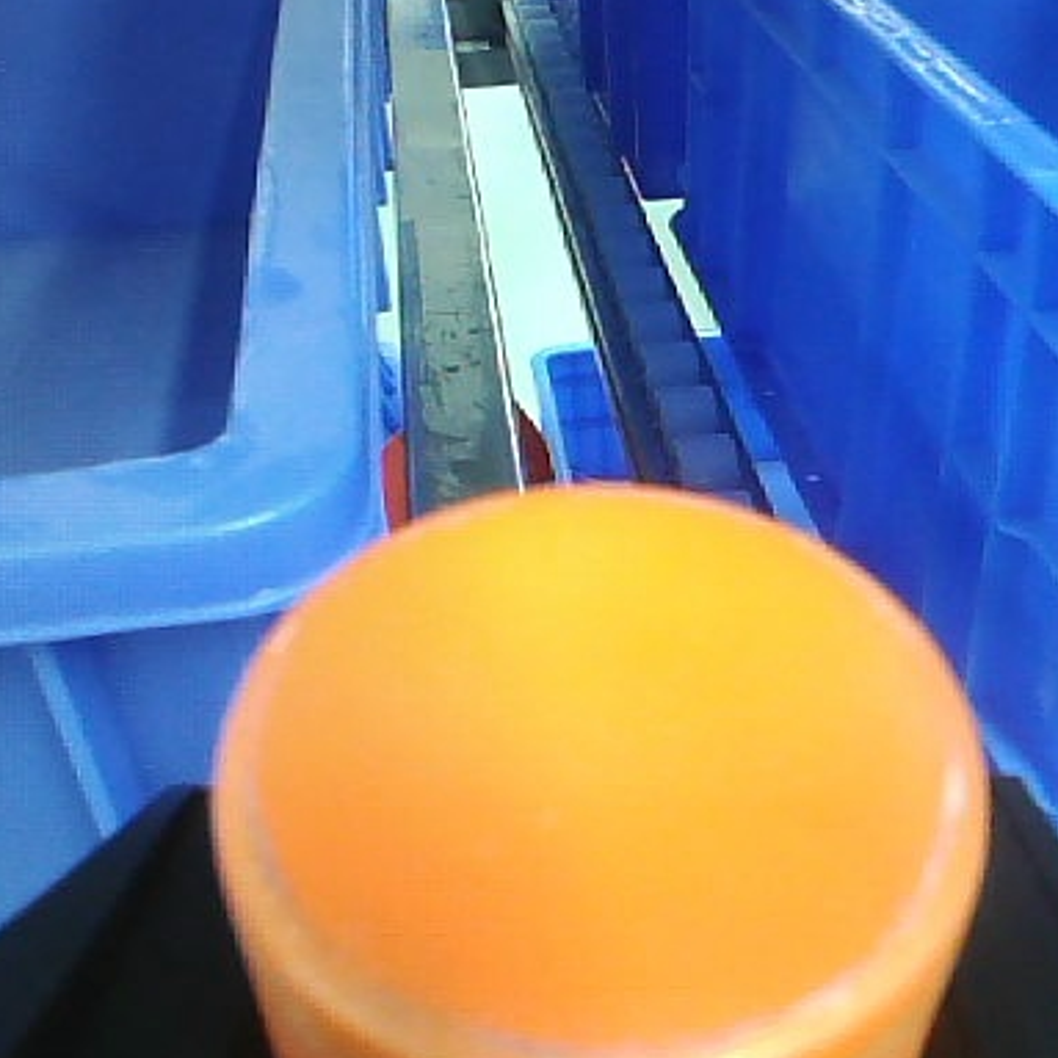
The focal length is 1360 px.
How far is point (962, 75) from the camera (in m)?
0.293
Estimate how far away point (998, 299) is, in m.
0.281
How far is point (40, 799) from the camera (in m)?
0.178
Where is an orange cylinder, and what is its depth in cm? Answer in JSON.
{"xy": [595, 791], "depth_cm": 7.8}
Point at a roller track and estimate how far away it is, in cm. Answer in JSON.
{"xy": [658, 346], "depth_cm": 51.7}
